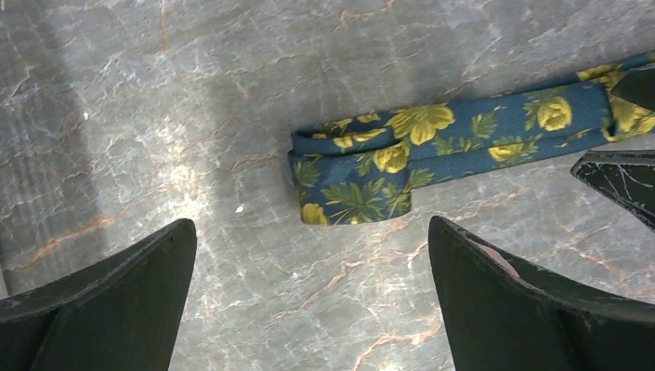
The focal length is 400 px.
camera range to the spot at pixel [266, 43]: 24 cm
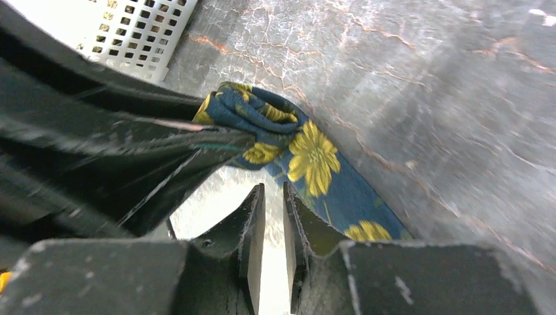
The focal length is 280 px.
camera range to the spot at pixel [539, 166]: 11 cm
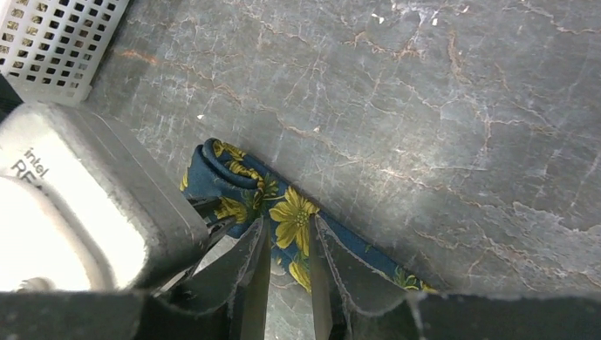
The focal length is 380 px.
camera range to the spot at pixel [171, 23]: 32 cm
